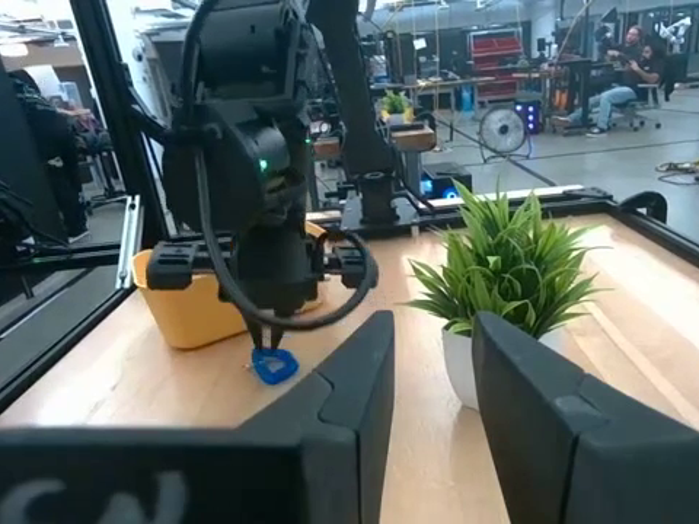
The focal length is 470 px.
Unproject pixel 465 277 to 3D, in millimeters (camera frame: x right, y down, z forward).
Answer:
(73, 10, 294)

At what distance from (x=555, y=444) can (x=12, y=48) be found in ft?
12.754

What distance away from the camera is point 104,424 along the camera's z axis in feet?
1.294

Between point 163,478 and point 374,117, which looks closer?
point 163,478

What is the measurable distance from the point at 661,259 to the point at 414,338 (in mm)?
318

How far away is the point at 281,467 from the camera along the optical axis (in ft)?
0.113

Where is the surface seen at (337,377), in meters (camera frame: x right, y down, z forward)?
(-0.002, 0.018, 0.073)

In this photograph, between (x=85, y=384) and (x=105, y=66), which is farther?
(x=105, y=66)

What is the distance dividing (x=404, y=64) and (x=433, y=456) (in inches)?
140.77

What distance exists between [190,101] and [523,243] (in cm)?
21.3

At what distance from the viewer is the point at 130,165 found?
687 mm

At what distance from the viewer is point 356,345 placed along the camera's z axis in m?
0.085

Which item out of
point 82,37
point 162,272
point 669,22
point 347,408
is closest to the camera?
point 347,408

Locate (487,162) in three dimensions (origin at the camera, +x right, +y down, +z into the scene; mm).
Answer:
(982, -709, 3299)

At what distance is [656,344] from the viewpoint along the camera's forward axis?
1.220ft

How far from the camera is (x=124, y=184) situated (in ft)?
2.287

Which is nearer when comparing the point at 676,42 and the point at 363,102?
the point at 363,102

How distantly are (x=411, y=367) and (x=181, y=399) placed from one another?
0.195 metres

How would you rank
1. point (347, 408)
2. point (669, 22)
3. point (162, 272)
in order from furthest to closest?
1. point (669, 22)
2. point (162, 272)
3. point (347, 408)

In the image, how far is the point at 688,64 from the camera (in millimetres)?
3606

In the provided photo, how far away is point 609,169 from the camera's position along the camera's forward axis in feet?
9.588

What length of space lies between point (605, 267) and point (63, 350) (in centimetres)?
60.7

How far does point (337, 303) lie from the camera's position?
21.09 inches
